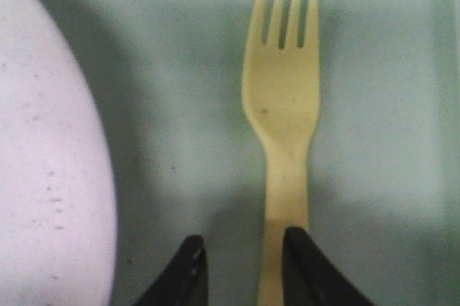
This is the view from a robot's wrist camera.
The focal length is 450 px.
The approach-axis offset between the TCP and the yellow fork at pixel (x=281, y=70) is two inches.
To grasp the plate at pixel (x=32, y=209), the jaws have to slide left.
